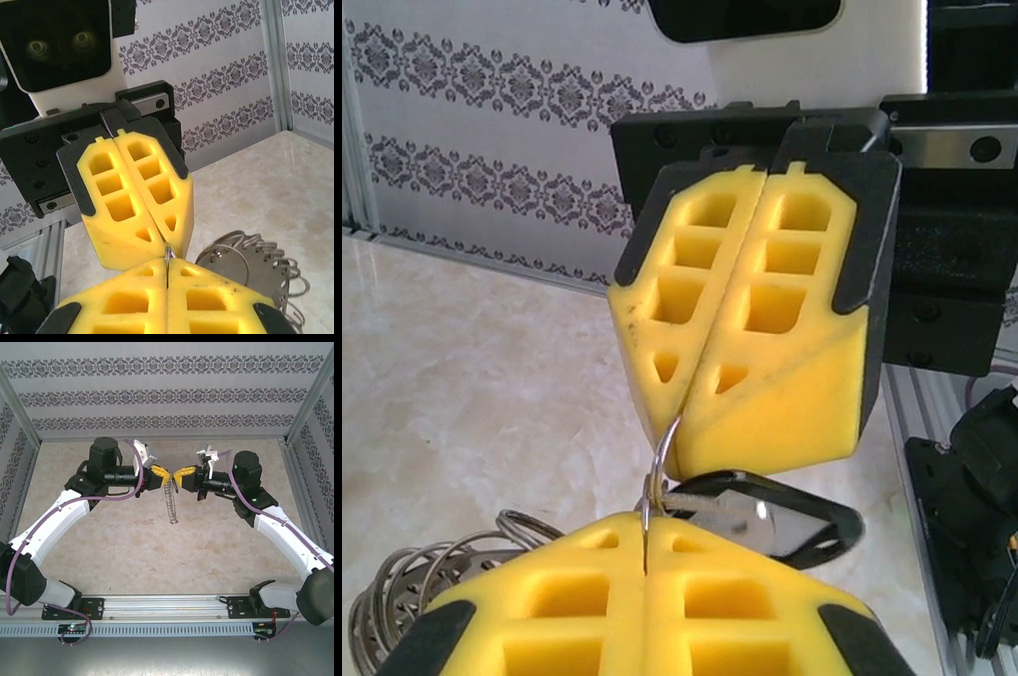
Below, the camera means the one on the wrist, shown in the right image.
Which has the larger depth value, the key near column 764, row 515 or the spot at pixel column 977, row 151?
The spot at pixel column 977, row 151.
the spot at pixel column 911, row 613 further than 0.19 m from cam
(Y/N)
Y.
